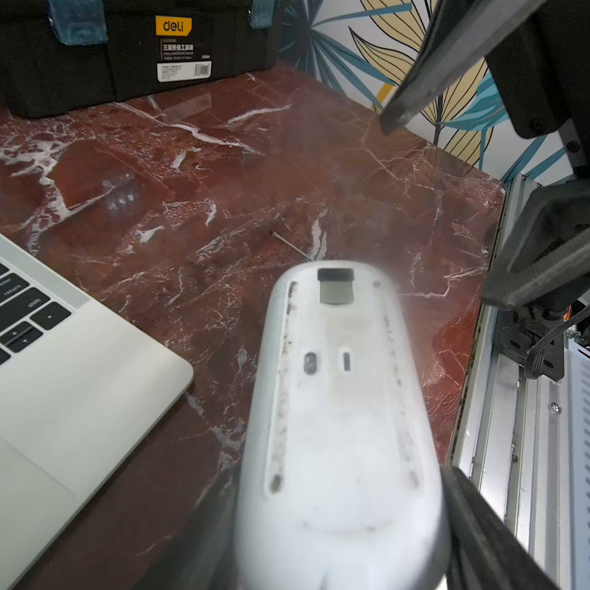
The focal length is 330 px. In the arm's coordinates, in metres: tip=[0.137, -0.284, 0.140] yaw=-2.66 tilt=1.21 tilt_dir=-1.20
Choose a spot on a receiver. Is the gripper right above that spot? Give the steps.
Receiver: at (335, 288)
Where the gripper would land: (341, 479)
Gap right in the picture ≈ -0.005 m
Gap up in the picture ≈ 0.061 m
Picture right, in the arm's axes = (cos(yaw), sin(yaw)) = (cos(-2.66), sin(-2.66)) = (-0.886, -0.463)
Picture up, in the arm's axes = (-sin(yaw), cos(yaw)) = (0.463, -0.886)
Move = gap right × picture right + gap up × picture up = -0.005 × (-0.886, -0.463) + 0.061 × (0.463, -0.886) = (0.033, -0.052) m
New position = tip + move = (0.137, -0.284) + (0.033, -0.052) = (0.170, -0.336) m
Length of the move = √(0.033² + (-0.052)²) = 0.062 m
Lined up (within 0.02 m)? 0.062 ≥ 0.02, so no
